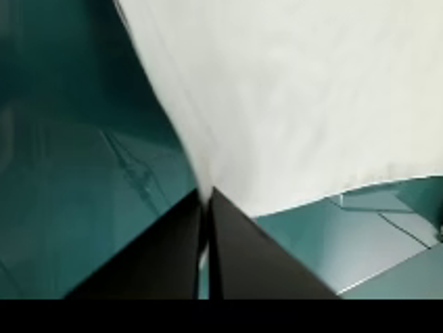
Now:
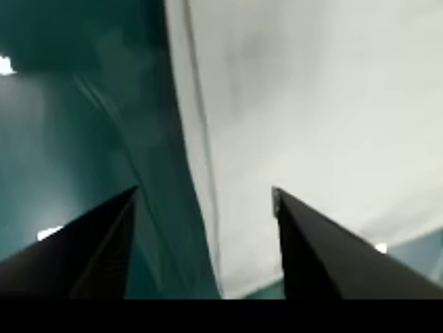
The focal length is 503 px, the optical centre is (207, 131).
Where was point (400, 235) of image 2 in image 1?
[282, 202]
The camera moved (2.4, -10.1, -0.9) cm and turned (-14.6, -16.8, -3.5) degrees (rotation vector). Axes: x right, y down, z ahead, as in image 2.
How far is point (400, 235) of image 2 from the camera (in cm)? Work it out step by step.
Same point in image 1: (282, 202)
Lens distortion: small
With the camera's turn undone = (282, 202) rotated by (14.6, 16.8, 3.5) degrees = (443, 83)
Parallax in y = 83 - 235 = -152 px
Pixels from centre = 83 - 131 = -48 px
Depth = (focal length * move down - pixels from centre * move ahead) / parallax = (503 * (-10.1) - (-48) * (-0.9)) / (-152) = (-5080.3 - 43.2) / (-152) = -5123.5 / (-152) = 33.7 cm
